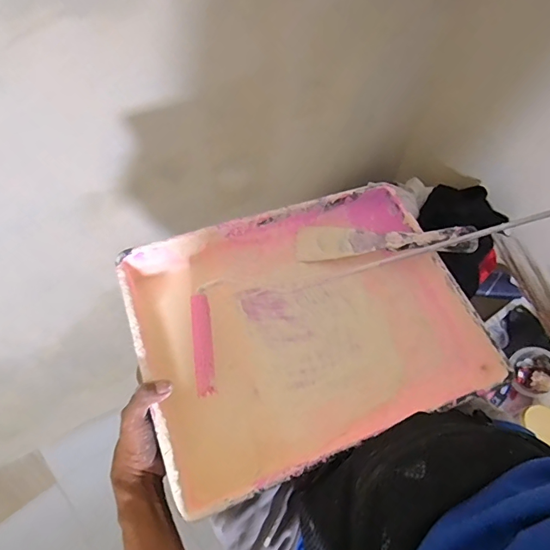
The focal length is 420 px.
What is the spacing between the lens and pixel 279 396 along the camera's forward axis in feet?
1.487

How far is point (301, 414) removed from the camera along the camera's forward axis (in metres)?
0.443

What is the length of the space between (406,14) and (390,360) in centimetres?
73.3

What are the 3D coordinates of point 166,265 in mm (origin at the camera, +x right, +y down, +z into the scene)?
(-129, -11, 494)

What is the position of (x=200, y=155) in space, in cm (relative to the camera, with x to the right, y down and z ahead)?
(-16.5, -26.4, 93.0)

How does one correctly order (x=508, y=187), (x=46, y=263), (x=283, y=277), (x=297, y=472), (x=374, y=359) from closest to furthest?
(x=297, y=472), (x=374, y=359), (x=283, y=277), (x=46, y=263), (x=508, y=187)

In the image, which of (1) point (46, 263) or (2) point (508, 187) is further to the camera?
(2) point (508, 187)

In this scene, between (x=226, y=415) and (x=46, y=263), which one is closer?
(x=226, y=415)

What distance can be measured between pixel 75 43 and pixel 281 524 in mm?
729

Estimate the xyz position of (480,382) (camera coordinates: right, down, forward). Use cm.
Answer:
(21.7, 11.3, 44.6)

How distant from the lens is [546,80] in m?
0.928

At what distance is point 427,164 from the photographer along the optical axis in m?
1.245

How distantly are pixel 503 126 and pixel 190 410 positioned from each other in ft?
3.426

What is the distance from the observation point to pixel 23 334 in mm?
1154

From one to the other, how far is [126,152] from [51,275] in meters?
0.419

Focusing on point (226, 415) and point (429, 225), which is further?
point (429, 225)

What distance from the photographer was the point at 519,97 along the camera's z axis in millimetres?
993

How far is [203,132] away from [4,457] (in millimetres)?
2066

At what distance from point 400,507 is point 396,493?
1.0 cm

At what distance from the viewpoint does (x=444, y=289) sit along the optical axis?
19.89 inches

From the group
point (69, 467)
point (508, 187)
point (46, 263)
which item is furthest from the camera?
point (69, 467)

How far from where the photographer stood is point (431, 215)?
1.159 metres

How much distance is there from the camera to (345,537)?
339mm
